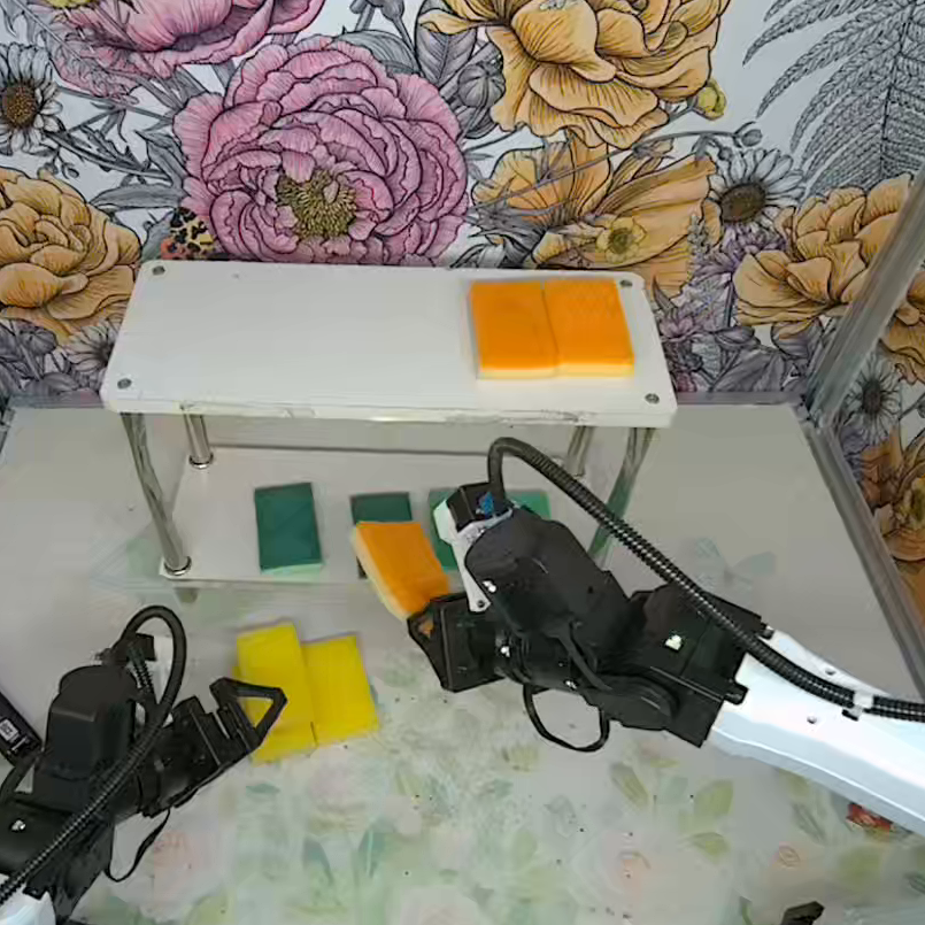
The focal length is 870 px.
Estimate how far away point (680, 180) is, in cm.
103.5
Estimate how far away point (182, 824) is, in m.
0.861
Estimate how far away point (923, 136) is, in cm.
99.6
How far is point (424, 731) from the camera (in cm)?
92.6
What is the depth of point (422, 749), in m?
0.917
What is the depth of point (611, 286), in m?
0.838
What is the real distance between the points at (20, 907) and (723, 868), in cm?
63.8
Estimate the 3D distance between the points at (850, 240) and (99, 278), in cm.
95.6
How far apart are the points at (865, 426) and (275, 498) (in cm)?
81.7
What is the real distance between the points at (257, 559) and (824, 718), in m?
0.633
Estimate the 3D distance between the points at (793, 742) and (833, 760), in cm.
2.1
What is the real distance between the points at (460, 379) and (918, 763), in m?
0.464
